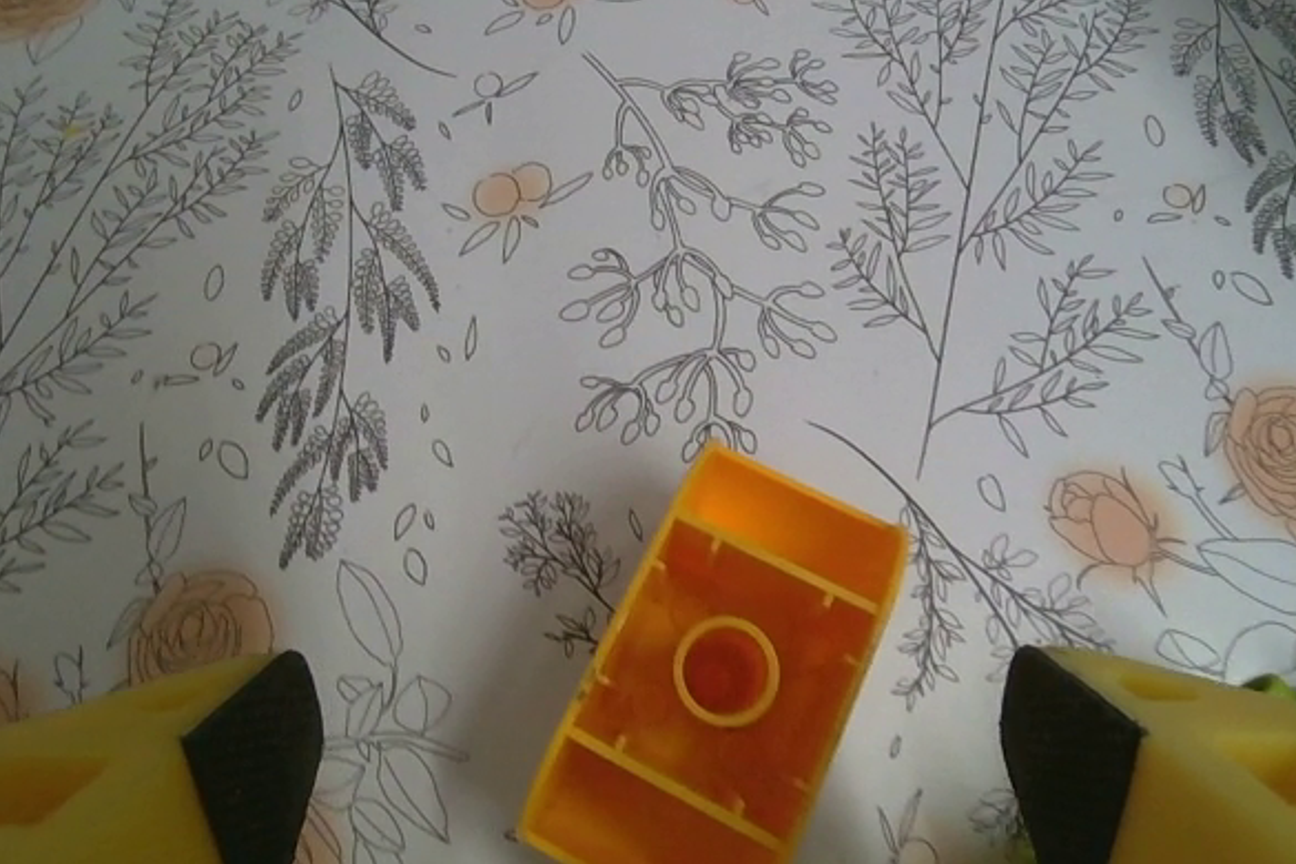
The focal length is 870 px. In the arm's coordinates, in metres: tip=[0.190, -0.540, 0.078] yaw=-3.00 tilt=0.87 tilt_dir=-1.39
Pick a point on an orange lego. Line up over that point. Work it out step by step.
Orange lego: at (712, 694)
Spot straight below the gripper: (663, 699)
Error right in the picture ≈ 0.006 m
Error up in the picture ≈ 0.000 m
Picture right, in the arm's axes = (cos(yaw), sin(yaw)) = (cos(-3.00), sin(-3.00)) = (-0.990, -0.141)
Picture up, in the arm's axes = (-sin(yaw), cos(yaw)) = (0.141, -0.990)
Move = error right × picture right + error up × picture up = 0.006 × (-0.990, -0.141) + 0.000 × (0.141, -0.990) = (-0.006, -0.001) m
New position = tip + move = (0.190, -0.540) + (-0.006, -0.001) = (0.184, -0.541) m
Length of the move = √((-0.006)² + (-0.001)²) = 0.006 m
Lined up to begin with (within 0.02 m)? 0.006 < 0.02, so yes
